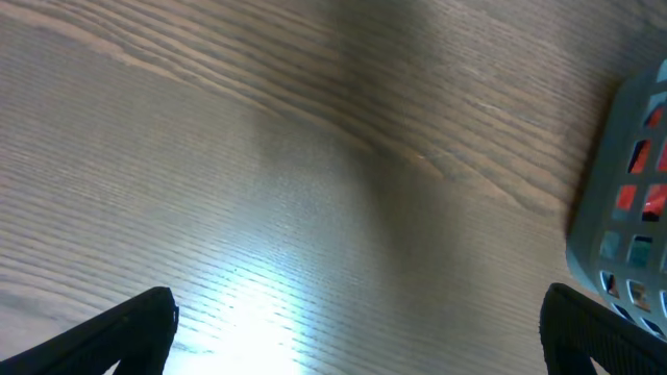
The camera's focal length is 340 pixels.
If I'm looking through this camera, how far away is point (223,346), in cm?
About 25.8 cm.

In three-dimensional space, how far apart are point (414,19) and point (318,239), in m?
About 0.195 m.

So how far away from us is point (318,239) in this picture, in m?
About 0.267 m.

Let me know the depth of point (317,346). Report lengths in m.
About 0.267 m.

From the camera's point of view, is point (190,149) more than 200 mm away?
Yes.

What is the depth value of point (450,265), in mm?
About 281 mm.

